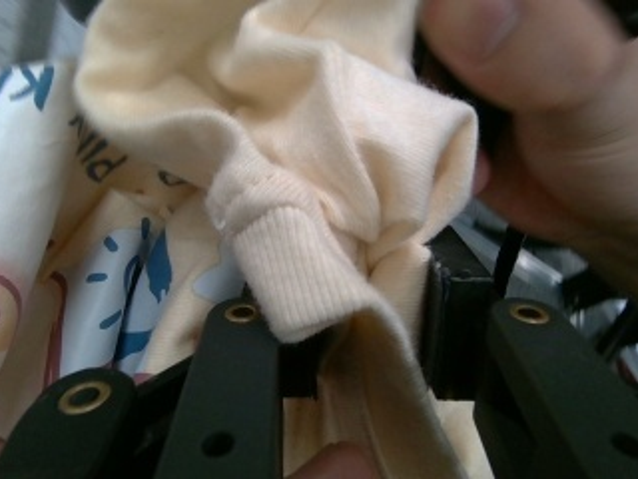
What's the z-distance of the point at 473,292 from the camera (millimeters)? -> It's roughly 75 mm from the lens.
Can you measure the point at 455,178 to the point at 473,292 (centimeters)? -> Around 2.3 cm.
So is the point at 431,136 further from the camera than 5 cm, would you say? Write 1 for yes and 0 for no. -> 1
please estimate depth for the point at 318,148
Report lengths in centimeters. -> That's 7.8 cm.
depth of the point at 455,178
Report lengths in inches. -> Somewhere near 3.3 in.
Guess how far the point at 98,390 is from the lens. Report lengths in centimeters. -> That's 6.0 cm.
